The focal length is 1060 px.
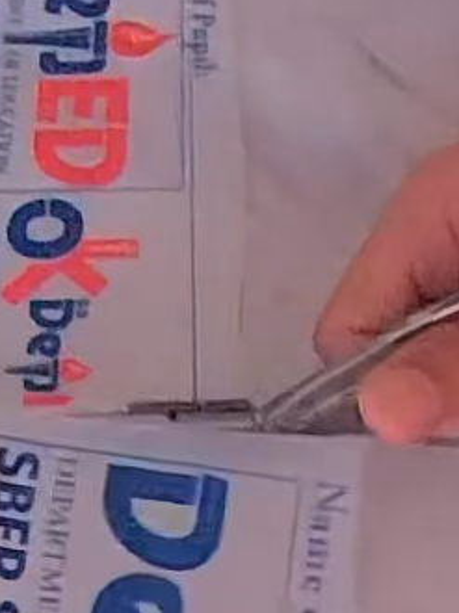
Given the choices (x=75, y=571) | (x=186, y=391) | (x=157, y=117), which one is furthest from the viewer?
(x=157, y=117)

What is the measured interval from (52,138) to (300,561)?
178 mm

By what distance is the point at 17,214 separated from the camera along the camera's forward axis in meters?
0.357

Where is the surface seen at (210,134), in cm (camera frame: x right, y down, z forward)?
(-0.6, -6.0, 37.4)

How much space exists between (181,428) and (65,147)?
0.135 m

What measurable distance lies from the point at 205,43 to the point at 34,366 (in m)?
0.145

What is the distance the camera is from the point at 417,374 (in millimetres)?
241

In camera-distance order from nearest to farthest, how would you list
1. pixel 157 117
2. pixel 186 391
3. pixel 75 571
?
pixel 75 571 < pixel 186 391 < pixel 157 117

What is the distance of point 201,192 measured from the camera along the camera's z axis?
0.360 meters

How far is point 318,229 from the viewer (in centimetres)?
35.9

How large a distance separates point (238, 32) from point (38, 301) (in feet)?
0.442

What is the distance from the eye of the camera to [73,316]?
0.336 metres

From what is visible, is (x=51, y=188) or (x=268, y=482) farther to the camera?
(x=51, y=188)

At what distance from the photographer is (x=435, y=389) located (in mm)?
241

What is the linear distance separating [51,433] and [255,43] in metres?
0.188

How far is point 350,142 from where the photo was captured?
37.8cm

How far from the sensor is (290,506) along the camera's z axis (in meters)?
0.280

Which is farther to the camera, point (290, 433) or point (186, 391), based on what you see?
point (186, 391)

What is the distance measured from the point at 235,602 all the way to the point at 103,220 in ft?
0.466

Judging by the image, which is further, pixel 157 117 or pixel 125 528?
pixel 157 117

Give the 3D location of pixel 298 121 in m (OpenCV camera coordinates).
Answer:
(0.025, -0.066, 0.381)

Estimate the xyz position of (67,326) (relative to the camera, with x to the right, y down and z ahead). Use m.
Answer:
(-0.051, 0.006, 0.335)

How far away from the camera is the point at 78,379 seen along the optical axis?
1.079ft
